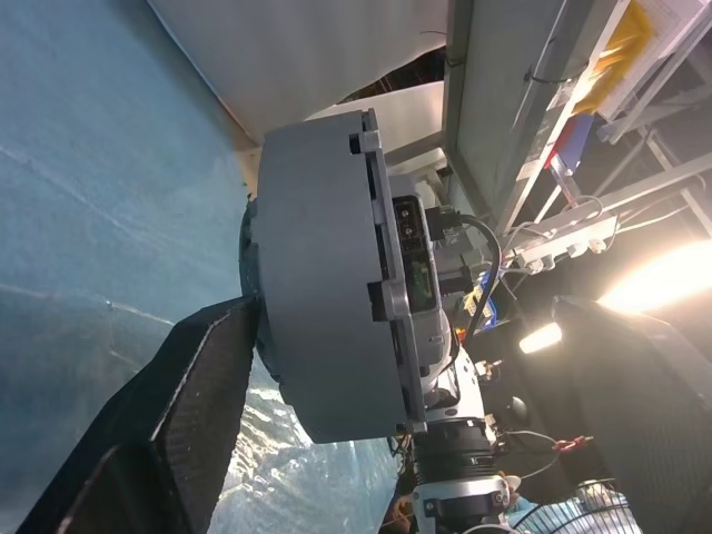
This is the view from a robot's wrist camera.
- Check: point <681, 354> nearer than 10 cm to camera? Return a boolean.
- true
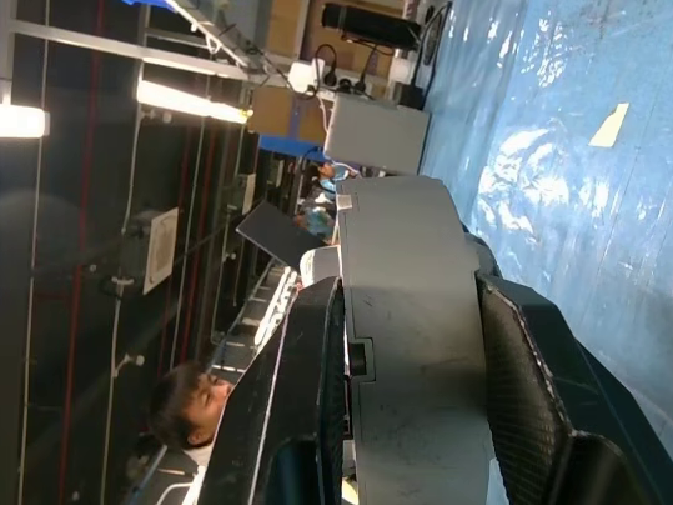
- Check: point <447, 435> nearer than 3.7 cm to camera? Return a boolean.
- false
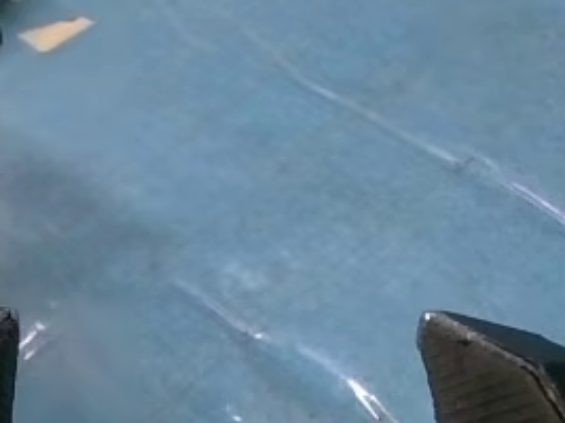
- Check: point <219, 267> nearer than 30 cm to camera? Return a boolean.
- true
